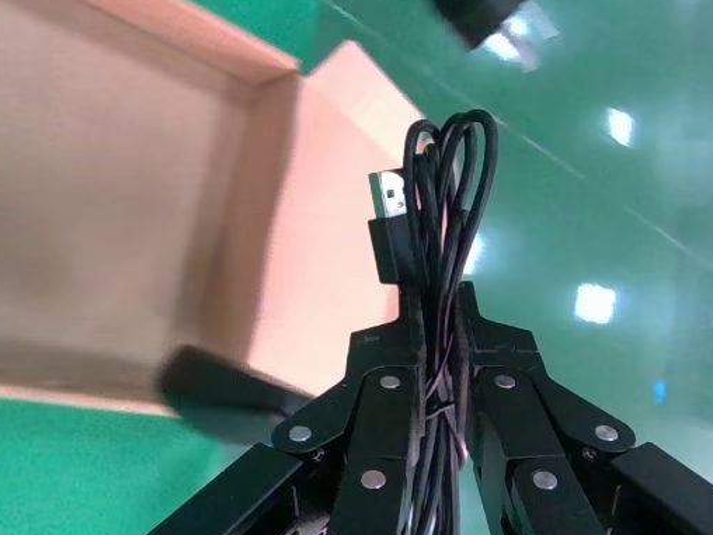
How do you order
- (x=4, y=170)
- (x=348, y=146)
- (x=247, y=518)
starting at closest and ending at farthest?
(x=247, y=518)
(x=4, y=170)
(x=348, y=146)

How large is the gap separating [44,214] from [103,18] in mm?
125

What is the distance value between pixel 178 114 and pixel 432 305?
12.69 inches

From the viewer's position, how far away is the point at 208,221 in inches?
16.82

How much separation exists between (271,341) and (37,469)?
0.16 meters

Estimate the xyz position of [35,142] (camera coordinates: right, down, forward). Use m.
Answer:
(-0.182, -0.071, 0.365)

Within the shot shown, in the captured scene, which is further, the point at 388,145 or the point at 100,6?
the point at 388,145

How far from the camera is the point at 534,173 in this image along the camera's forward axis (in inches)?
64.64

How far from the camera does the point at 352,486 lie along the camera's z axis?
0.283ft

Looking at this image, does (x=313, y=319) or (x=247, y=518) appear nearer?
(x=247, y=518)

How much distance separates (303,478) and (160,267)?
1.098ft

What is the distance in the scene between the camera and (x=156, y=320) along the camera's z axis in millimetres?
403

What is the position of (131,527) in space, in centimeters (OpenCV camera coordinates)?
(-14.2, 16.5, 38.8)

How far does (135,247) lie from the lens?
1.301 ft

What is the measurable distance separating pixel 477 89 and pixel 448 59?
114 mm

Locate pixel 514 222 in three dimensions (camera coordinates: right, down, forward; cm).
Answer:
(41.6, -11.7, 159.2)

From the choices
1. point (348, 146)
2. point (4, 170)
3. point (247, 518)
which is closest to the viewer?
point (247, 518)

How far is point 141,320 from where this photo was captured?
1.303 ft

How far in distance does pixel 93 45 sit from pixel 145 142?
0.06 meters

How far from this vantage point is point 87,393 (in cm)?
35.5

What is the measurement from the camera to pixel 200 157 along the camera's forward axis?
425mm

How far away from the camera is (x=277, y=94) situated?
1.418 feet

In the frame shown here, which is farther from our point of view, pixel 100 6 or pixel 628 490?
pixel 100 6
